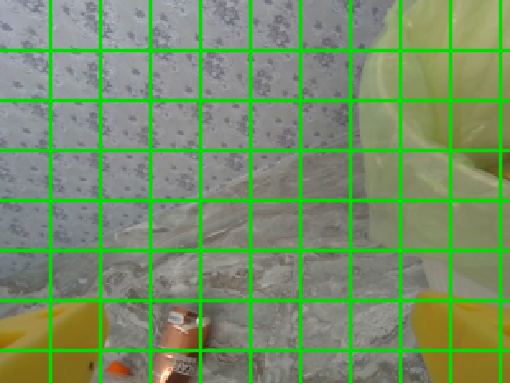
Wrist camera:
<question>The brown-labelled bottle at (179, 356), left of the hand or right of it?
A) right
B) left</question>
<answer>B</answer>
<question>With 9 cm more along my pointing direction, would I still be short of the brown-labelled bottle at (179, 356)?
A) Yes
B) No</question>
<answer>A</answer>
